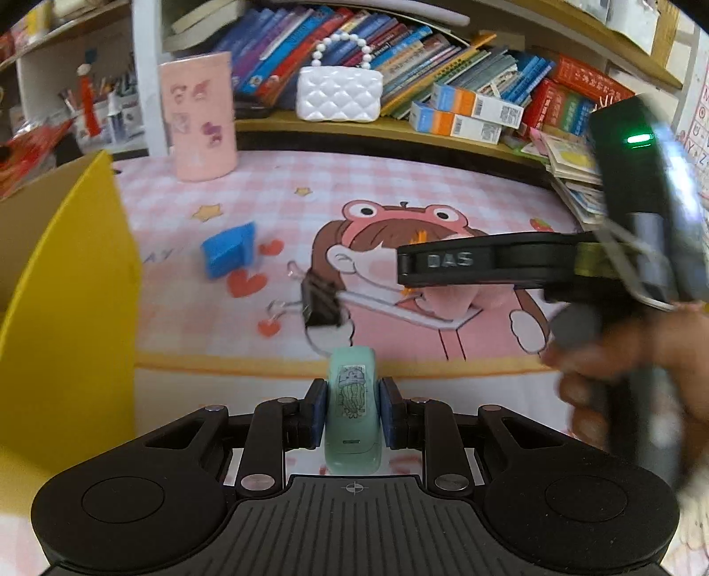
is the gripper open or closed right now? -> it's closed on a small mint-green object.
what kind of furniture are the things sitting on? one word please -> desk
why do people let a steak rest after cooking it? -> resting helps the meat hold onto its juices when you cut it.
What is the depth value of the pink cup at (197,115) in centimeters? Number only. -> 30.1
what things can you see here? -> there's a row of books, a pink cup, a white quilted bag with a beaded handle, some small orange, blue and white boxes, a black clip, a blue block, a mint-green object, a yellow bin and a hand holding a black device.
